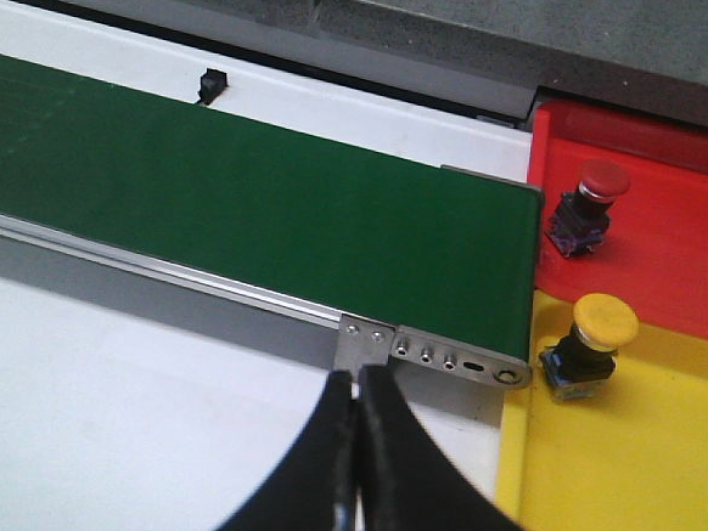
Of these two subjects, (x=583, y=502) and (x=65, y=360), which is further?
(x=65, y=360)

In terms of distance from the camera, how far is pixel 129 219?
377mm

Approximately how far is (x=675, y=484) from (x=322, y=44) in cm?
47.6

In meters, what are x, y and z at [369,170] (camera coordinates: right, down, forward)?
(0.011, -0.069, 0.430)

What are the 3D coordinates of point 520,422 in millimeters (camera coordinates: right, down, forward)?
(99, 94, 362)

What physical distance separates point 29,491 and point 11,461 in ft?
0.074

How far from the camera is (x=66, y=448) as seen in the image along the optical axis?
1.155 feet

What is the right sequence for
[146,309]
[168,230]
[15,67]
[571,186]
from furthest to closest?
[571,186] > [15,67] > [146,309] > [168,230]

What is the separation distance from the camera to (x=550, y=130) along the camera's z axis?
58.2cm

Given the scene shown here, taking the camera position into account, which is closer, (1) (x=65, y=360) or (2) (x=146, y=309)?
(1) (x=65, y=360)

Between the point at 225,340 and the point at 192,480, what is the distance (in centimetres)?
9.4

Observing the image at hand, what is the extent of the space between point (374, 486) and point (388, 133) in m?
0.518

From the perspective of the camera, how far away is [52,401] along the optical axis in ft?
1.215

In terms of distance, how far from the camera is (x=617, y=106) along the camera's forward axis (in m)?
0.563

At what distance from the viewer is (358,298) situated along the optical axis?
13.99 inches

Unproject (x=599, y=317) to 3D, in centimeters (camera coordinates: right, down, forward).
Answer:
(14.3, 3.1, 35.3)

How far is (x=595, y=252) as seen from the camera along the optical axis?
49.5 centimetres

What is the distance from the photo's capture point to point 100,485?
341 millimetres

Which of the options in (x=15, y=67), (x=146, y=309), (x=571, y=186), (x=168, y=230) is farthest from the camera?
(x=571, y=186)

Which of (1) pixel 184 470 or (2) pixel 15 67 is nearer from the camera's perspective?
(1) pixel 184 470

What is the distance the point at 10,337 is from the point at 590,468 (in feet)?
1.240

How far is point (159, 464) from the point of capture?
0.351 metres

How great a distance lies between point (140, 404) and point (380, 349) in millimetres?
152
